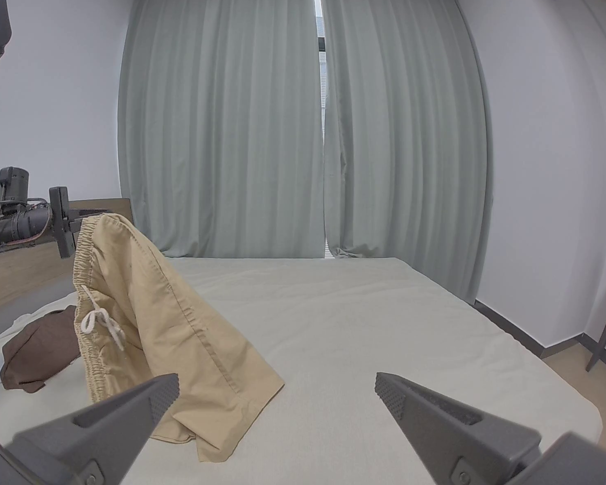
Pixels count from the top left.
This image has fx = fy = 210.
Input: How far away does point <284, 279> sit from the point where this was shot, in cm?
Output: 102.0
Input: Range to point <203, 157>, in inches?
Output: 51.2
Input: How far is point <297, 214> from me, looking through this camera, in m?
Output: 1.426
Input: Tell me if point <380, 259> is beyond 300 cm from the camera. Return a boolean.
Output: False
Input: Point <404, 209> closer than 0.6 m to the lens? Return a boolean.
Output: False
